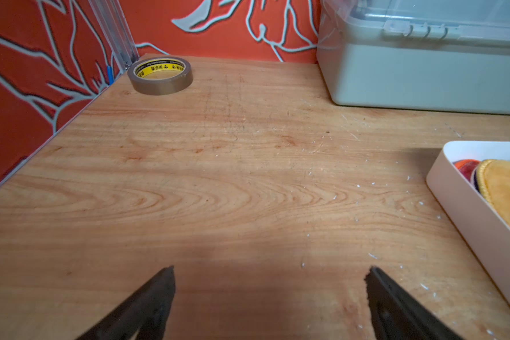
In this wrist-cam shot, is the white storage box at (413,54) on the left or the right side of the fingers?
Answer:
right
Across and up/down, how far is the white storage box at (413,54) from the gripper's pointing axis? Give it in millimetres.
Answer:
right: 183 mm; up: 97 mm
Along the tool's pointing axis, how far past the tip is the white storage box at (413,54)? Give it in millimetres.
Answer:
around 213 mm
